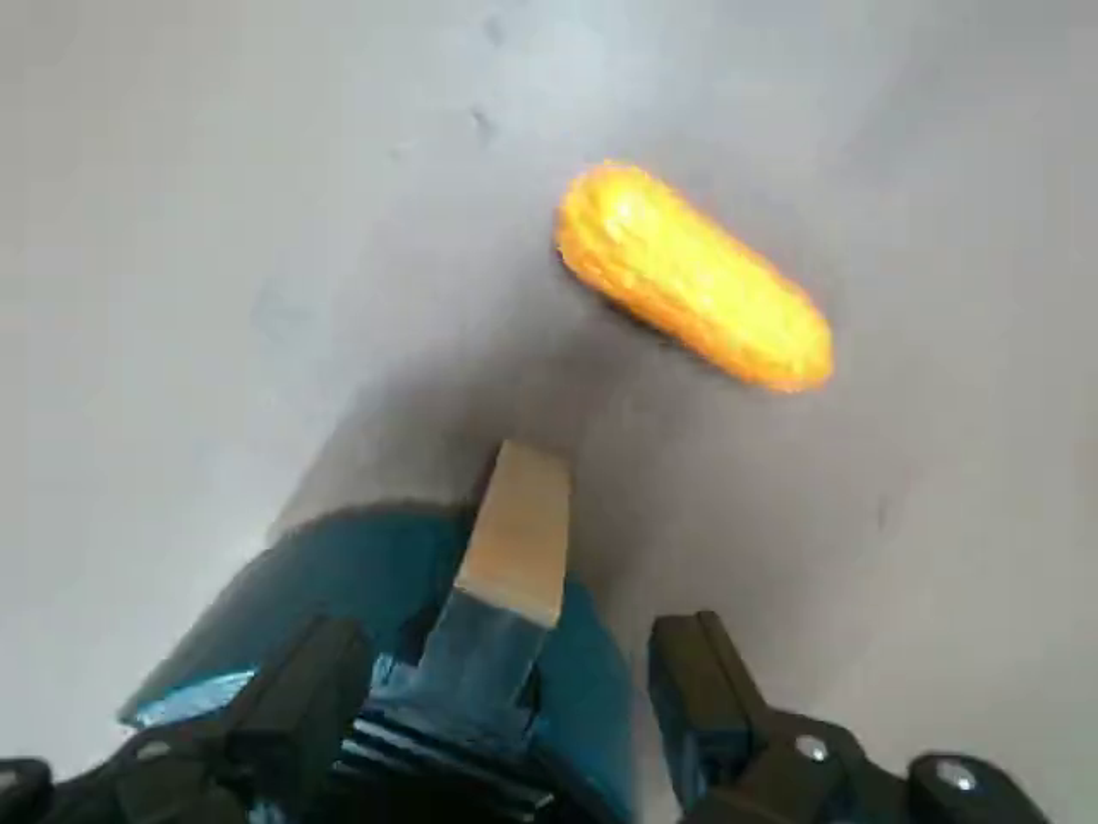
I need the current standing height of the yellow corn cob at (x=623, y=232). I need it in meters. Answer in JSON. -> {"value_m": 0.044}
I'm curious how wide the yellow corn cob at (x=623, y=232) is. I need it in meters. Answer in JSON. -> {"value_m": 0.043}
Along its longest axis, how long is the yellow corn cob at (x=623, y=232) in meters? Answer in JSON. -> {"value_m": 0.129}
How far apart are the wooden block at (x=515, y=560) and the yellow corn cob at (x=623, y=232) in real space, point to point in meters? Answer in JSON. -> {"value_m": 0.123}
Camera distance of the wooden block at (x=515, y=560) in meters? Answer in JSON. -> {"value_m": 0.220}
